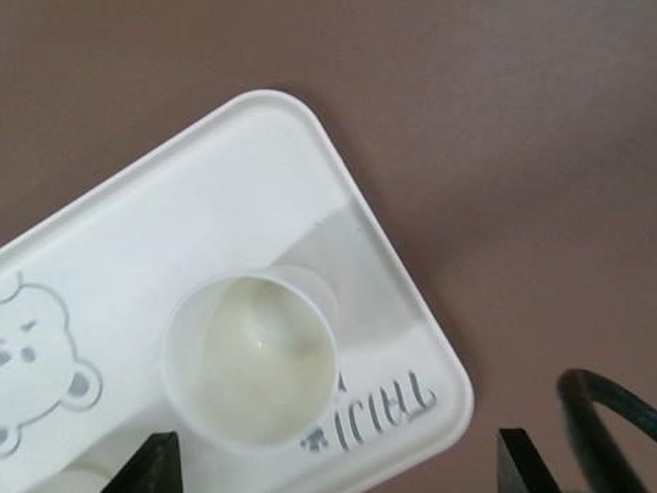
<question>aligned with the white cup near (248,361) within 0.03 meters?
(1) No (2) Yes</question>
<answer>(1)</answer>
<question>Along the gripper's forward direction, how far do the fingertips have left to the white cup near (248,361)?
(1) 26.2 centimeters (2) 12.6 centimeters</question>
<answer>(2)</answer>
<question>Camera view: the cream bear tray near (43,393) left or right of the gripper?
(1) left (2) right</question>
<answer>(1)</answer>
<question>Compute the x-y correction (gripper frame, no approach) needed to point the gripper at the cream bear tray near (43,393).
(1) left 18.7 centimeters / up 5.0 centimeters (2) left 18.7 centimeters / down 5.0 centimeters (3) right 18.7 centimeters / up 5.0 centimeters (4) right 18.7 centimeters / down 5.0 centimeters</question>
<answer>(2)</answer>
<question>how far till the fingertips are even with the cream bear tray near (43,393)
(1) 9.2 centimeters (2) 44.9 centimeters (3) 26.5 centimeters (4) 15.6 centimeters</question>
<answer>(4)</answer>
